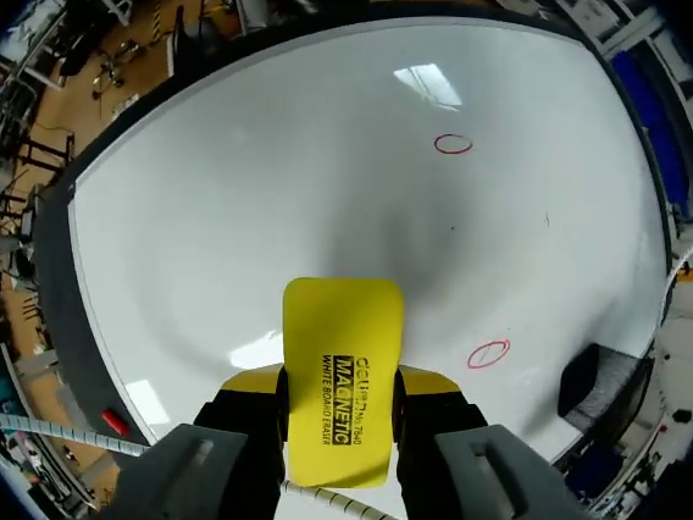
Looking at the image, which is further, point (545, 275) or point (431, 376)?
point (545, 275)

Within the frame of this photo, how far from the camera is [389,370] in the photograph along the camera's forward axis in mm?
90

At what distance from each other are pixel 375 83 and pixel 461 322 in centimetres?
20.0

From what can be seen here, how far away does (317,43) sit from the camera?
0.170 metres

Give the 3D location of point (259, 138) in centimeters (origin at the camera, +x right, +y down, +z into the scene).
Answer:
(-6.5, -9.1, 16.9)

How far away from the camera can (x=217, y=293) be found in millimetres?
168

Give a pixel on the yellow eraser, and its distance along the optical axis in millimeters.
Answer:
(344, 326), 93 millimeters

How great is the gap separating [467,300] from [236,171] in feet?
0.644

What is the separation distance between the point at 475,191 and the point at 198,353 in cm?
24.9

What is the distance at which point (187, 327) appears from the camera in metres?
0.167

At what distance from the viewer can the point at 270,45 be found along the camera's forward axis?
169mm

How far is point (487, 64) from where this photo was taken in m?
0.176

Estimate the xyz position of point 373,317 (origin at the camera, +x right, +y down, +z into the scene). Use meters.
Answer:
(0.010, 0.022, 0.094)

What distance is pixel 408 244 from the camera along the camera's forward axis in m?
0.174

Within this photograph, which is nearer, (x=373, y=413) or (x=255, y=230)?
(x=373, y=413)

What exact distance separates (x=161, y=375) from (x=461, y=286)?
260 mm

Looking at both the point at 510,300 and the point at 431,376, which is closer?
the point at 431,376

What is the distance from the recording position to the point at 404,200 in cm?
17.3
